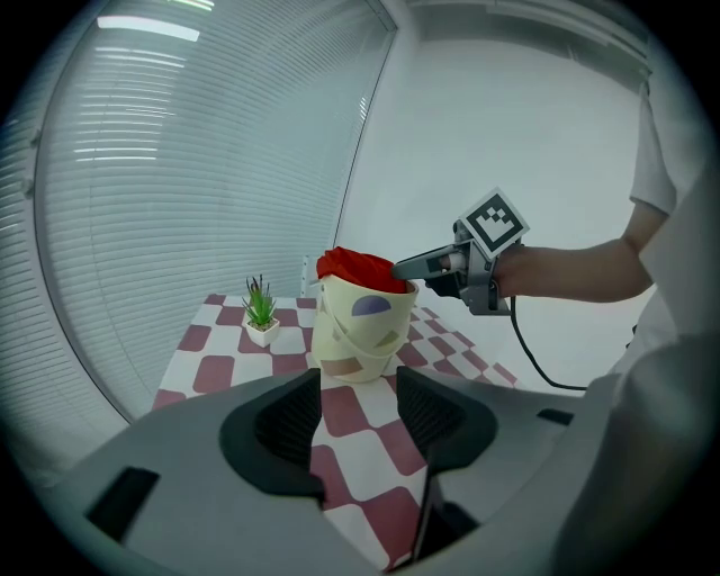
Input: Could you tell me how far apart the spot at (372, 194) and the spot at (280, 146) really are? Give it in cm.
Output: Roughly 59.8 cm in a straight line.
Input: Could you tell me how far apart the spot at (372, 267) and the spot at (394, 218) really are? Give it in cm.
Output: Roughly 71.6 cm in a straight line.
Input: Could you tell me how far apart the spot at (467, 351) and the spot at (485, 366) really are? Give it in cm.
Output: Roughly 7.3 cm in a straight line.
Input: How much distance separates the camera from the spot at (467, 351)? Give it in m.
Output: About 0.471 m.
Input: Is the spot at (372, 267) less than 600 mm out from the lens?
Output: yes
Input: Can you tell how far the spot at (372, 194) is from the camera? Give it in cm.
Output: 93.1 cm, roughly.
